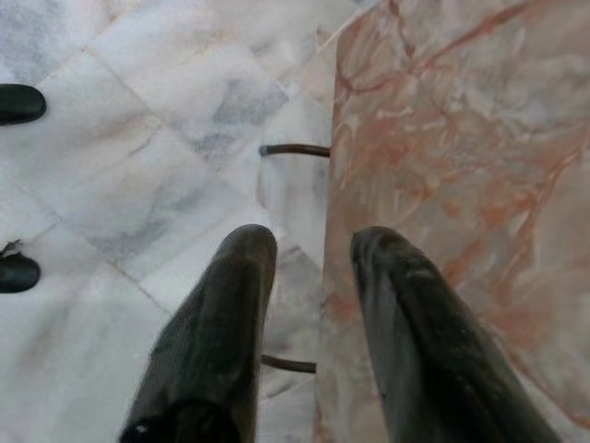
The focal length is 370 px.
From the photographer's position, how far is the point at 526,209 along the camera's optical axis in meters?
0.383

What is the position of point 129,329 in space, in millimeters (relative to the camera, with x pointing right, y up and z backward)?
(-335, -227, -751)

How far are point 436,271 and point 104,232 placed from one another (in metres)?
0.775

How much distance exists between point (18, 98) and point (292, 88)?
56.9 cm

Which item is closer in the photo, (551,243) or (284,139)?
(551,243)

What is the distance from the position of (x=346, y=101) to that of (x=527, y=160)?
0.358 metres

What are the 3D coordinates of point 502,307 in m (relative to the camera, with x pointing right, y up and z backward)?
(0.224, -0.097, -0.396)

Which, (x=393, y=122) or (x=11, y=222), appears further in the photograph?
(x=11, y=222)

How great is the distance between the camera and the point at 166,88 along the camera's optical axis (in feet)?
2.618

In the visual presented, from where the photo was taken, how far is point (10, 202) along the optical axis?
674 mm

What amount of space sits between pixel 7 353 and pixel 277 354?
536mm

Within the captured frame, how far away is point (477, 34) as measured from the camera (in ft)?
1.476

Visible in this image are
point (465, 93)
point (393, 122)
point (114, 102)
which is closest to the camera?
point (465, 93)

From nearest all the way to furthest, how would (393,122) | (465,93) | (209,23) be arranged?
(465,93), (393,122), (209,23)

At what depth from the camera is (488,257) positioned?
416mm

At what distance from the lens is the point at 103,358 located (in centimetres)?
73.2

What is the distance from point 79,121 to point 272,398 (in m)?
0.745

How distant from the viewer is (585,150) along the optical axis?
1.122 feet

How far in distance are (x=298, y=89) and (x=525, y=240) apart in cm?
69.2

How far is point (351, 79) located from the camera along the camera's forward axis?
66.7 centimetres

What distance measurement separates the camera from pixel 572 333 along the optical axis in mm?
338

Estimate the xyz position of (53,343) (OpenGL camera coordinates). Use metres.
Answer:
(-0.454, -0.239, -0.698)

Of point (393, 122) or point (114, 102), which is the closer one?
point (393, 122)
